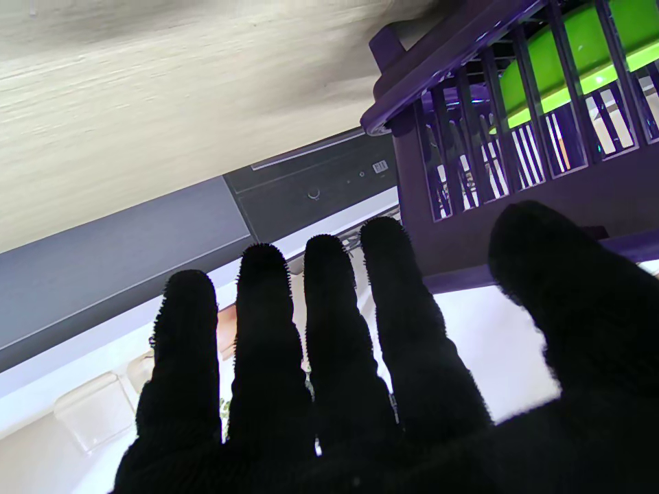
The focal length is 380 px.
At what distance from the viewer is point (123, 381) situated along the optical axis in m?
0.433

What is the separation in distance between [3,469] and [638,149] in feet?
1.927

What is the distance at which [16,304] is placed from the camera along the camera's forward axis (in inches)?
17.91

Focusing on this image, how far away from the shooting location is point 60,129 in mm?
232

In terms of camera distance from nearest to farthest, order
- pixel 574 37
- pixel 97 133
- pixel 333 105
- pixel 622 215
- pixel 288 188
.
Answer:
1. pixel 622 215
2. pixel 574 37
3. pixel 97 133
4. pixel 333 105
5. pixel 288 188

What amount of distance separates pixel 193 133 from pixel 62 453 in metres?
0.368

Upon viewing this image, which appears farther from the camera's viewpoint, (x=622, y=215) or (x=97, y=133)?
(x=97, y=133)

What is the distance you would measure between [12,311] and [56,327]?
0.168ft

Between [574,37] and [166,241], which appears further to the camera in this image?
[166,241]

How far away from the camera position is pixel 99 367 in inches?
18.36

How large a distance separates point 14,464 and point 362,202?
538mm

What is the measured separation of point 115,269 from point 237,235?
15.8cm

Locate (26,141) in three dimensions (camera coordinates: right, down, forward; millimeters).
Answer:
(-185, -65, 229)

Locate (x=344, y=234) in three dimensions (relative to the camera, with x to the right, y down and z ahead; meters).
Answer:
(0.025, -0.019, 0.596)

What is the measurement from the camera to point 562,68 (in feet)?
0.634

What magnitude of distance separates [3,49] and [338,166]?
470mm

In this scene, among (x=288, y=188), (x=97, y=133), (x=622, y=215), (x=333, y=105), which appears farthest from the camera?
(x=288, y=188)

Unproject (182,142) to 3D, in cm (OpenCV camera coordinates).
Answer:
(-13.0, -9.3, 33.5)

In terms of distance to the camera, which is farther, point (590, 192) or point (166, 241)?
point (166, 241)

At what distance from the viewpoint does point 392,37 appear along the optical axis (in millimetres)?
289

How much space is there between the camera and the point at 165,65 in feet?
0.710

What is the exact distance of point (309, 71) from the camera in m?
0.306

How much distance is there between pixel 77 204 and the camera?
0.371 metres
